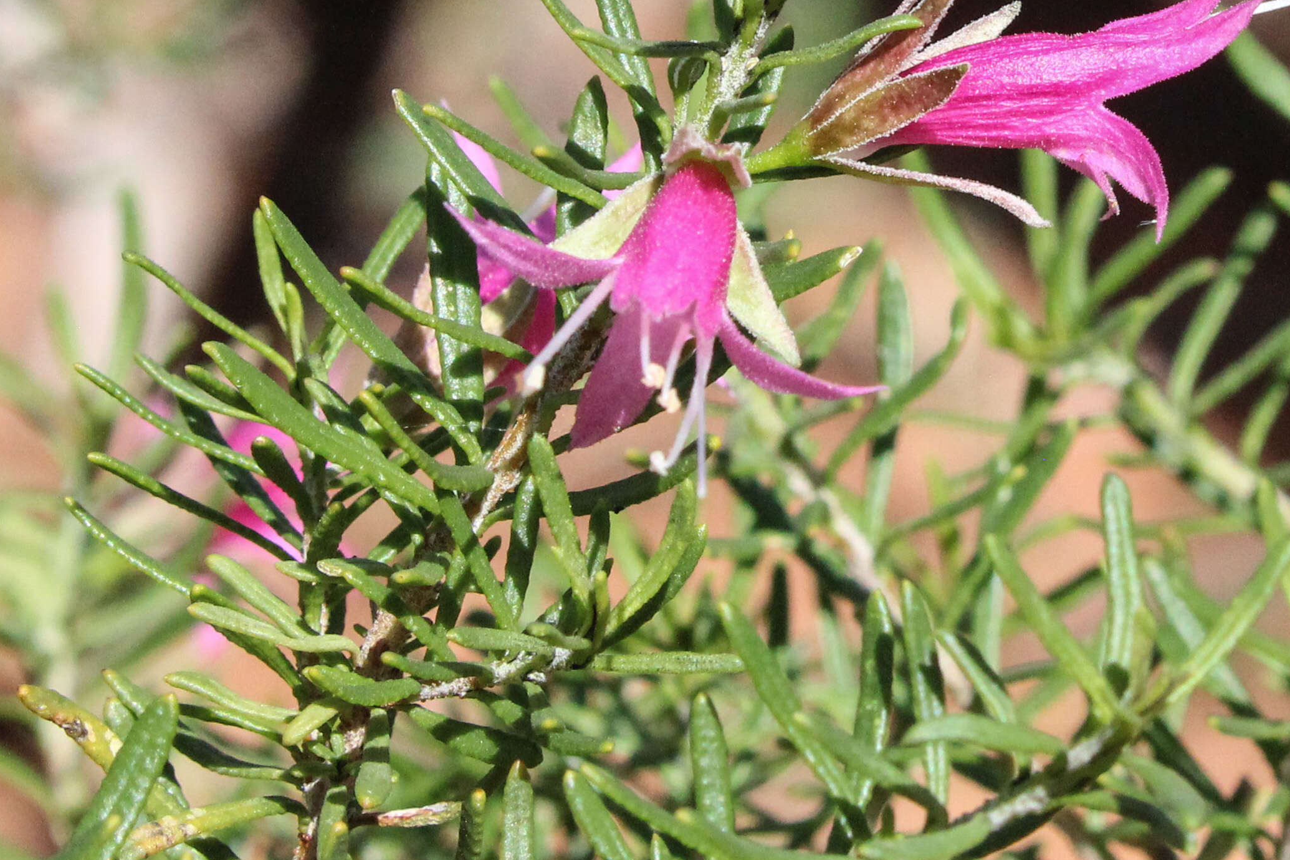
Quick check: how far is the white stamen at pixel (690, 416) from the pink flower tube at pixel (1015, 87)?
Answer:
2.7 centimeters
Grasp planning: width of the linear leaf at pixel (318, 432)?
Answer:
0.2 centimeters
